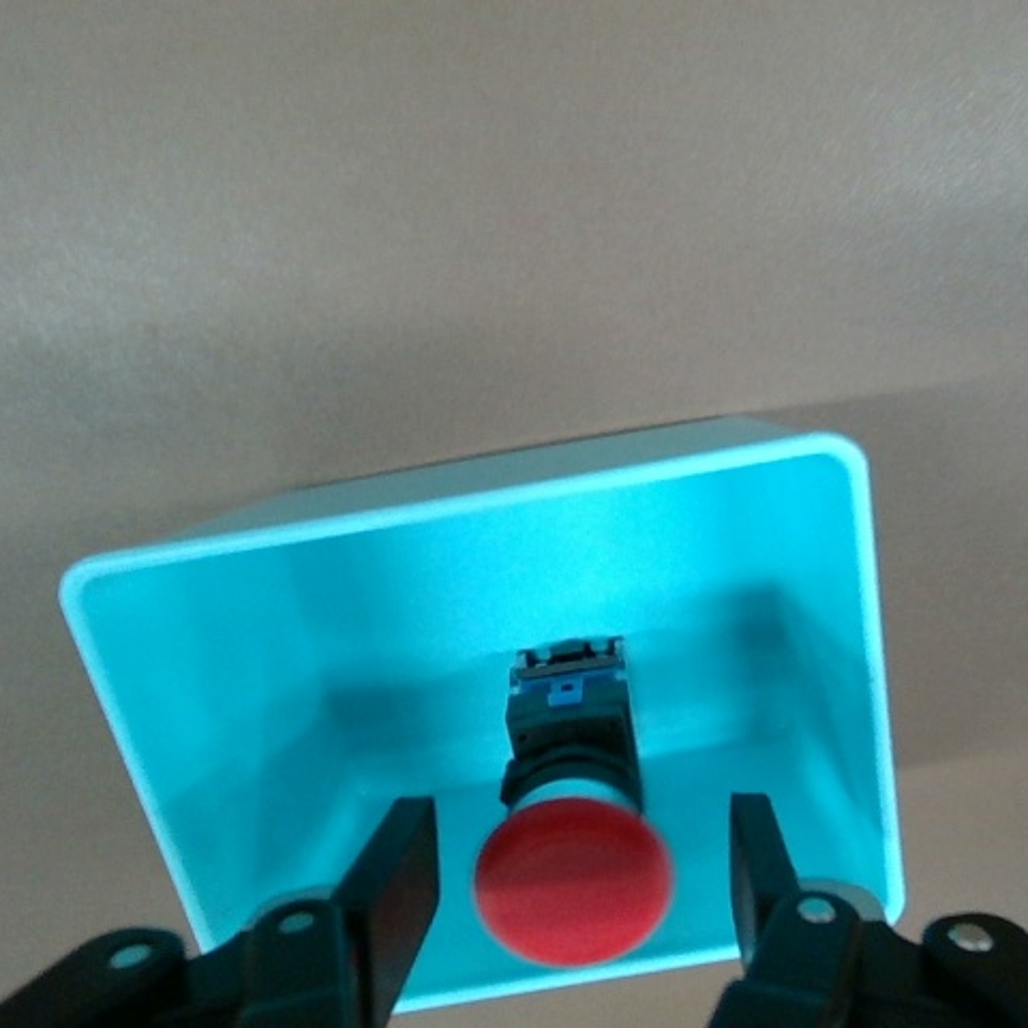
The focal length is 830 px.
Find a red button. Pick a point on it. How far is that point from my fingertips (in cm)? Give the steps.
Where the fingertips would meet: at (584, 837), depth ≈ 16.4 cm
Red button: at (575, 872), depth ≈ 15.1 cm
Forward = object depth − fingertip depth = 15.1 − 16.4 = -1.3 cm
Right of the fingertips ≈ -0.1 cm
Down from the fingertips ≈ 0.2 cm
Total distance = √(forward² + right² + down²) = √((-1.3)² + (-0.1)² + 0.2²) = 1.3 cm
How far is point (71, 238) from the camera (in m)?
0.189
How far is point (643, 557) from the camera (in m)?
0.215
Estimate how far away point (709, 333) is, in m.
0.201
